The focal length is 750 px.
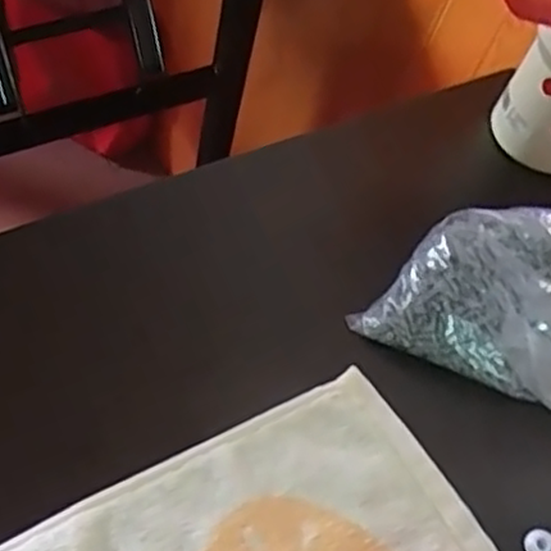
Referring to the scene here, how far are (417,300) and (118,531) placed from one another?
0.637 ft

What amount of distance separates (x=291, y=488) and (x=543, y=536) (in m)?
0.12

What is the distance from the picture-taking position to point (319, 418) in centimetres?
39.8

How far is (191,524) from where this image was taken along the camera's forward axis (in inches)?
14.08

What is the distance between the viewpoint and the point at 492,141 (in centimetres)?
53.9

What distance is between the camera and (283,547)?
36.1 cm

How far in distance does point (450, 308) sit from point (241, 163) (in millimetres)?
158

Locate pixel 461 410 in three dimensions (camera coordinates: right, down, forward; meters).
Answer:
(0.101, 0.074, 0.442)

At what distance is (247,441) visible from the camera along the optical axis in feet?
1.25

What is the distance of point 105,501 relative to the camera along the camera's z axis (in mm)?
351

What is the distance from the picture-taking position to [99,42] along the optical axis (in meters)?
1.25

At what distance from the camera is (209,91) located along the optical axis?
0.87m

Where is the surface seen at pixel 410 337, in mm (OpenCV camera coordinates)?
(71, 33, 424)

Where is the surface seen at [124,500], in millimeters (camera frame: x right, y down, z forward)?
(-72, 106, 354)

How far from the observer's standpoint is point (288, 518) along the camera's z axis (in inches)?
14.52
